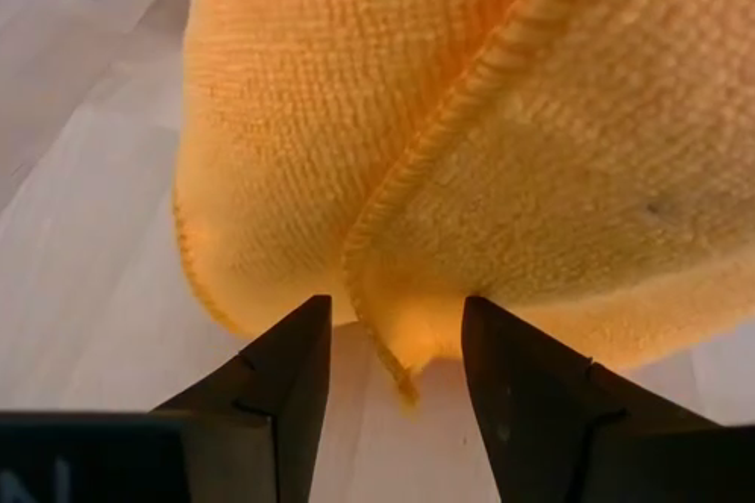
<question>Determine if the orange towel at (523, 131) is positioned left of the end effector.</question>
<answer>No</answer>
<question>How far should the fingers shift up or down, in the wrist frame, to be in line with the orange towel in centimetres?</question>
<answer>up 4.4</answer>
